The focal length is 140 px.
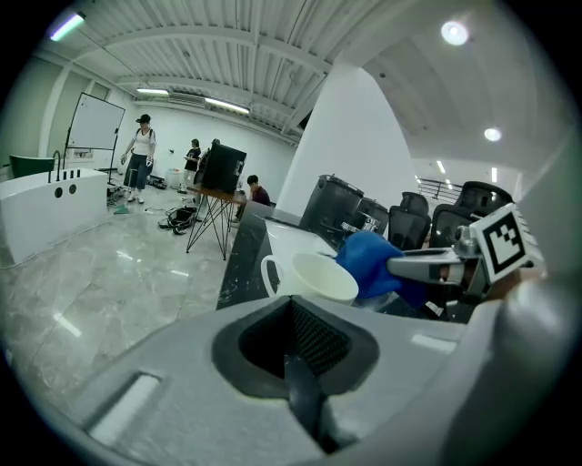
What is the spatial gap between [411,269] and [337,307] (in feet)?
0.437

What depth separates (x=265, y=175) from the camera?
4422 mm

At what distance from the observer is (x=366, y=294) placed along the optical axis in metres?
0.183

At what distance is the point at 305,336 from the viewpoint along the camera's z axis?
8.5 centimetres

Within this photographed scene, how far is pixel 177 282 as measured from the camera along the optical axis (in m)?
1.016

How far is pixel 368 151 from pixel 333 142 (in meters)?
0.811

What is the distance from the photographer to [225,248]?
70.27 inches

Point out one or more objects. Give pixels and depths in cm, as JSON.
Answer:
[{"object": "mug", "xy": [314, 277], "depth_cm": 17.4}]

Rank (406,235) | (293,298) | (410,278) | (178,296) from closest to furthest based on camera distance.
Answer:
(293,298), (410,278), (178,296), (406,235)

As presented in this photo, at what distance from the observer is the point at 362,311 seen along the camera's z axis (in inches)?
3.02

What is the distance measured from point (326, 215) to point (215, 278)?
56.09 inches

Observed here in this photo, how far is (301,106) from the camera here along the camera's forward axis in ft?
7.424

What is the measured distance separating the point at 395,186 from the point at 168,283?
151.91 inches

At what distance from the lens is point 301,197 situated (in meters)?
1.432

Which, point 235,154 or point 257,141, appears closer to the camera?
point 235,154

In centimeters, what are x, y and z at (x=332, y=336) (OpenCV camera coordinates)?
(2.3, 5.7, 6.3)

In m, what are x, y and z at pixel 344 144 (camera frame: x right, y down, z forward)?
(0.649, -1.075, 1.455)

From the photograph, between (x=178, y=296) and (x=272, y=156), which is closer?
(x=178, y=296)
